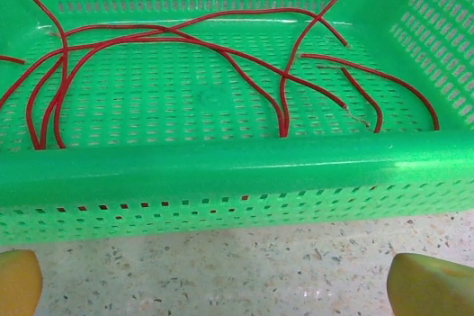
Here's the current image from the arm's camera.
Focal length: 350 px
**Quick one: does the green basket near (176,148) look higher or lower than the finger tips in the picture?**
Higher

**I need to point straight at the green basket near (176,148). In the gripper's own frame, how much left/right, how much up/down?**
0.9 centimeters left, then 3.1 centimeters up

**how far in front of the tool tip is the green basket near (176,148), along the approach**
1.1 centimeters

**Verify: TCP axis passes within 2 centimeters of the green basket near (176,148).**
No

